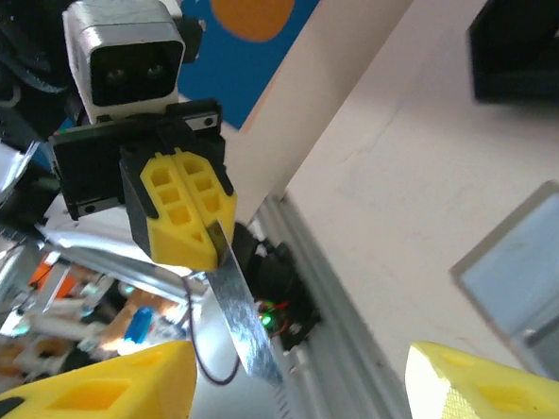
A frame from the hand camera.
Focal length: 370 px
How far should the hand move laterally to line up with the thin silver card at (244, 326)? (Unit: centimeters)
Left: 2.9 cm

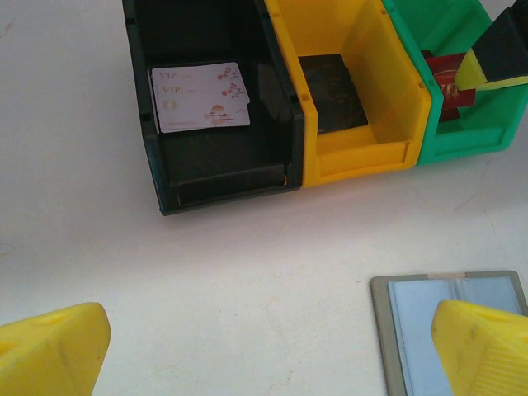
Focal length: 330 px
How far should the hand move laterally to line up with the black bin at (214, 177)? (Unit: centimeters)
Left: 4.1 cm

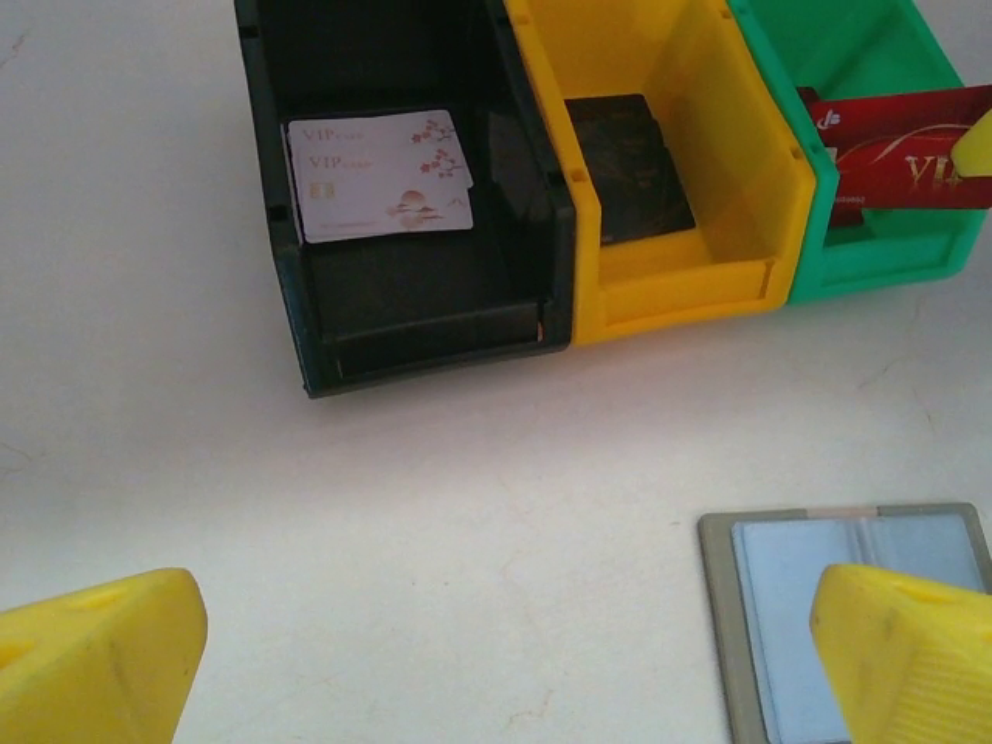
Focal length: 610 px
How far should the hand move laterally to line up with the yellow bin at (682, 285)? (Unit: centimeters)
Right: 8.5 cm

